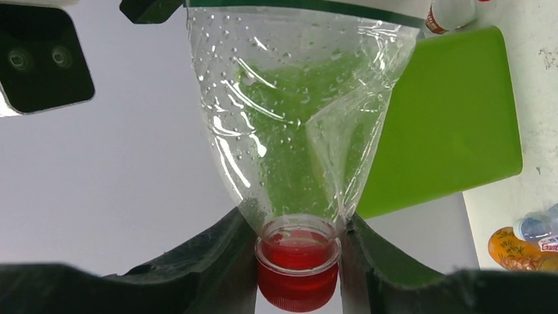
toward the white cap at 520,220, the camera-relative depth direction for the red cap at 297,256: farther
To place the red cap at 297,256 at the white cap at 520,220, the robot would have to move it horizontally to the right in the image.
